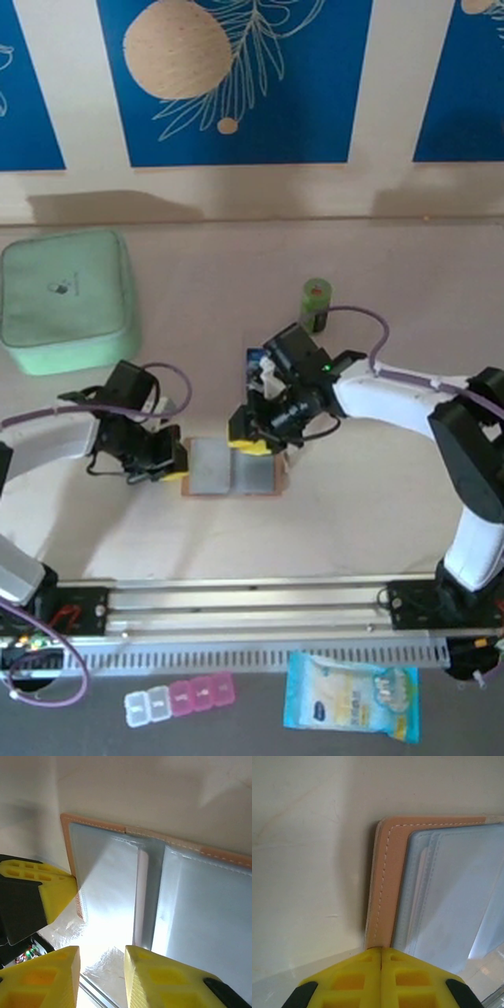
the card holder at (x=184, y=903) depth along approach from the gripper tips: 0.021 m
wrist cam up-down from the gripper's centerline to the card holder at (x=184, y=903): Up by 0.015 m
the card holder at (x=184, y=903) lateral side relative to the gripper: Right
